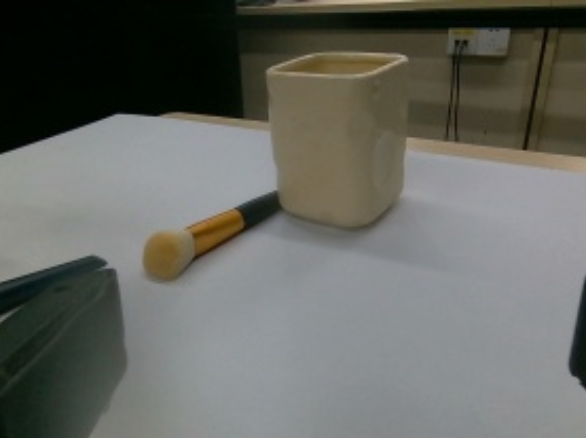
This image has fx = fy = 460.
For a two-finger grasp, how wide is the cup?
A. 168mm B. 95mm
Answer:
B
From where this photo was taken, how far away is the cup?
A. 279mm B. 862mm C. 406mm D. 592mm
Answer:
A
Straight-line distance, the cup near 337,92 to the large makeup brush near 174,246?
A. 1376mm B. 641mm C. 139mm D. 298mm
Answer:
C
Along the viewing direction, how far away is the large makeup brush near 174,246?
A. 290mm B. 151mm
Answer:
A
